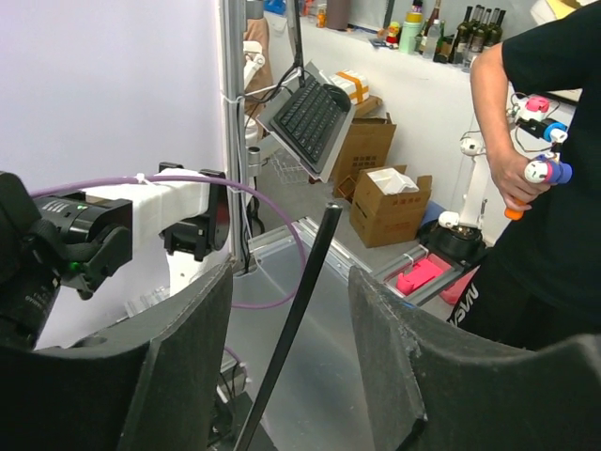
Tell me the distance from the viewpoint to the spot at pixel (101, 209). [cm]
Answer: Depth: 30.2 cm.
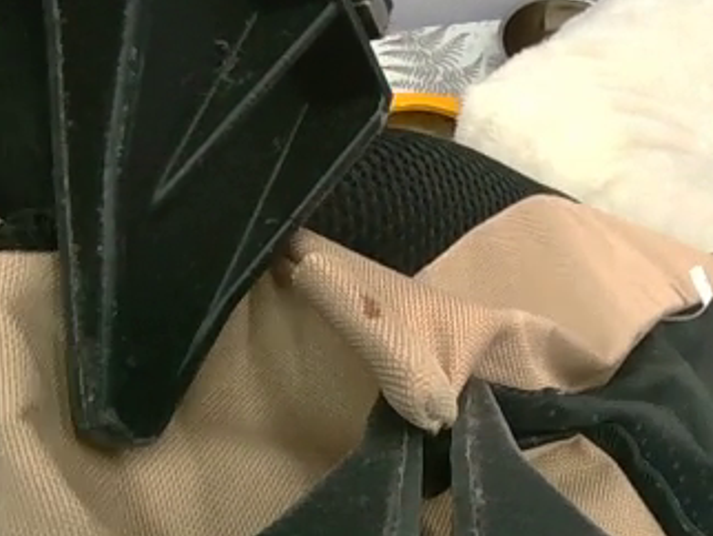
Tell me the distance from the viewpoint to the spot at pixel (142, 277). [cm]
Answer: Depth: 12.9 cm.
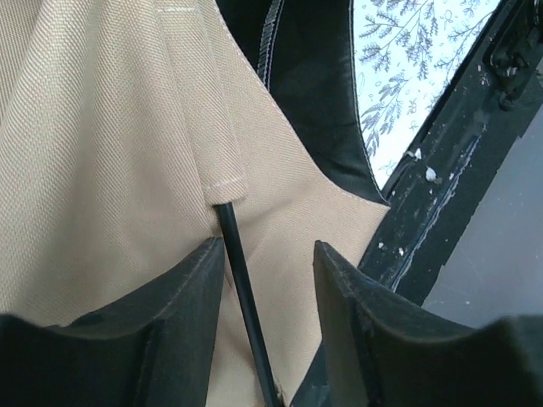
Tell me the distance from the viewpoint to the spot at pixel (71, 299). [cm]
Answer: Depth: 13.5 cm.
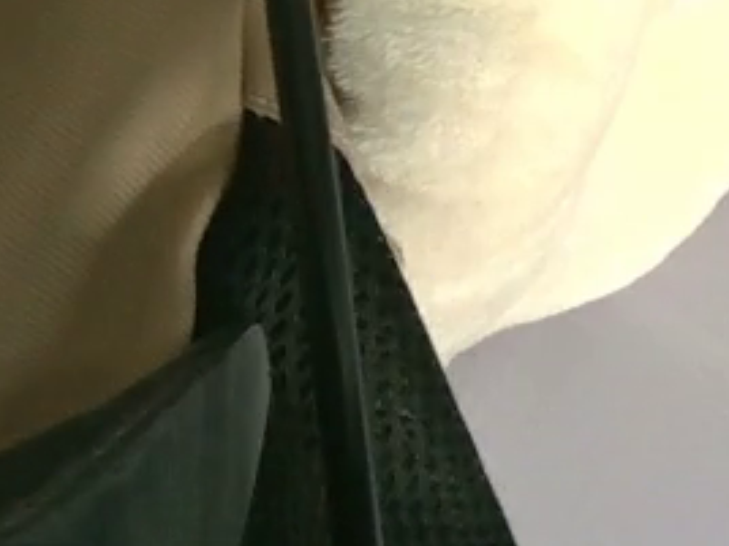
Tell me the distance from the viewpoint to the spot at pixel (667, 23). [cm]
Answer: Depth: 41.6 cm.
